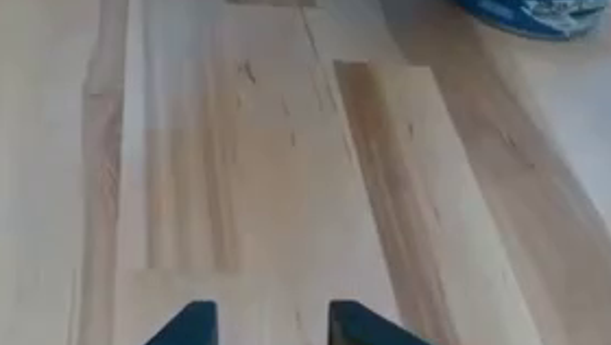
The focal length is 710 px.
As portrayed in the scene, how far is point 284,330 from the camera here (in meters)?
0.209

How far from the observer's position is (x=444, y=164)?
0.277 metres

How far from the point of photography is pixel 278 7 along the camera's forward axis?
333 mm

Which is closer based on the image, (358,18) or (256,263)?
(256,263)

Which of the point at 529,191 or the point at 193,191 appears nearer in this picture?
the point at 193,191

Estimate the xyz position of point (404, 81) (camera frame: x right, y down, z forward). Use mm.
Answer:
(41, -38, 311)

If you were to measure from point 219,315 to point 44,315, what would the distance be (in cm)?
5.1

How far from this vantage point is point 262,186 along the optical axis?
9.82 inches

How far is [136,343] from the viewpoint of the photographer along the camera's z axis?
0.641ft

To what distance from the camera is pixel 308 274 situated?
0.744 ft

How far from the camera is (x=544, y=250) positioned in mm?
256

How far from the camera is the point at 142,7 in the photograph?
0.312 meters

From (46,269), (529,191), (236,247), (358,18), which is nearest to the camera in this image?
(46,269)

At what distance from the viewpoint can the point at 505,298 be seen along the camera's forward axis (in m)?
0.237

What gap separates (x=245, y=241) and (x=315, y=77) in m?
0.095

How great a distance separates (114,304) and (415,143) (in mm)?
136

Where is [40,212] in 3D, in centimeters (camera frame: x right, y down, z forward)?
(-8.6, 1.3, 22.1)

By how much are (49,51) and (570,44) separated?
0.791 ft

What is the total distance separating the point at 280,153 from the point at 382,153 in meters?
0.040

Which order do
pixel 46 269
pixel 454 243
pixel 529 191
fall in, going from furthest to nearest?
pixel 529 191 > pixel 454 243 > pixel 46 269

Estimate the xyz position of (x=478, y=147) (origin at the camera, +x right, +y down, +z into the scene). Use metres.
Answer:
(0.066, -0.009, 0.289)

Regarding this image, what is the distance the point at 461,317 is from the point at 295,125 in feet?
0.314

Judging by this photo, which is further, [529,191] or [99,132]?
[529,191]
